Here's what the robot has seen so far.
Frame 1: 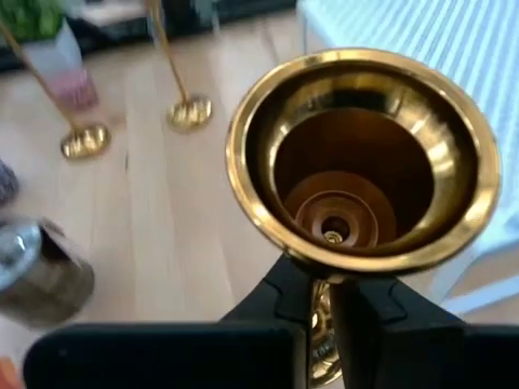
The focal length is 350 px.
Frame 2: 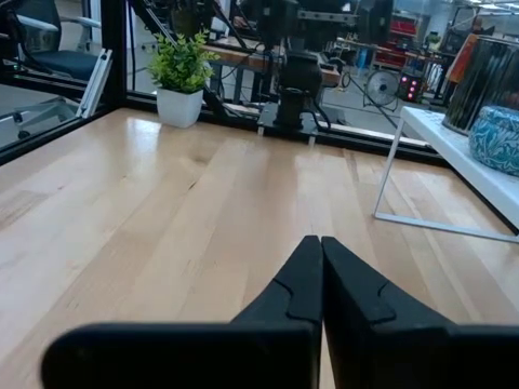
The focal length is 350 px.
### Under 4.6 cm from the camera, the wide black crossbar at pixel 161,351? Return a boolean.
true

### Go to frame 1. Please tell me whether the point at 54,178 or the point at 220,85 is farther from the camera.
the point at 220,85

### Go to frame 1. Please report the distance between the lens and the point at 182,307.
about 34.5 cm

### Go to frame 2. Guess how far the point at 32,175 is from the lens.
about 44.6 cm

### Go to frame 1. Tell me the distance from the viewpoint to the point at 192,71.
about 57.3 cm

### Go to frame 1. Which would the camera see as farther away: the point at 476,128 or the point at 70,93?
the point at 70,93

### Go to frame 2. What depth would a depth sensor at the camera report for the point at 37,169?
about 46.1 cm

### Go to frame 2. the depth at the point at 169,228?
about 38.5 cm

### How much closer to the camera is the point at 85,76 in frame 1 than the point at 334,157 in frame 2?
13.0 cm

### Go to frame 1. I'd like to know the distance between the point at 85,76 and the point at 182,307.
about 38.6 cm

